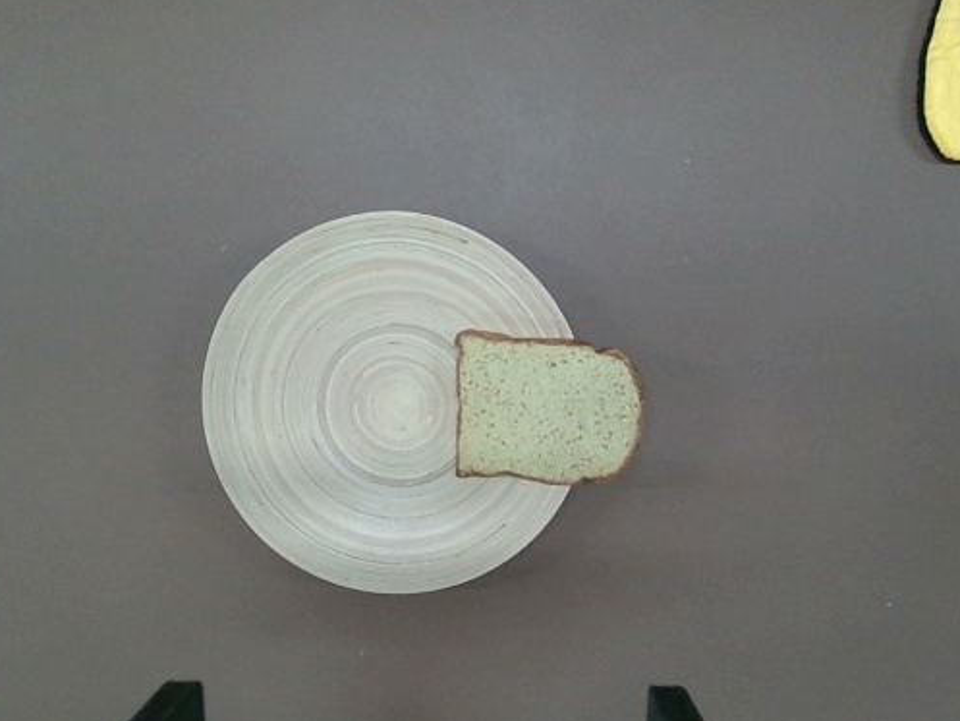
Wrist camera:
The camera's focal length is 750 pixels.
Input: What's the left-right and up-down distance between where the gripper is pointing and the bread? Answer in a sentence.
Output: To aim the arm at the bread, jog it 2.6 inches right and 1.3 inches up.
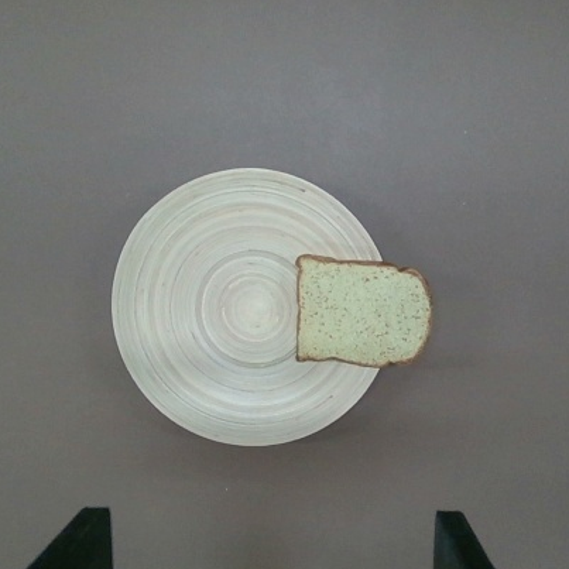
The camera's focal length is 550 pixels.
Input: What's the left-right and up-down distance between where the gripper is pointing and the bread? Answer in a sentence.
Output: To aim the arm at the bread, jog it 2.6 inches right and 1.3 inches up.
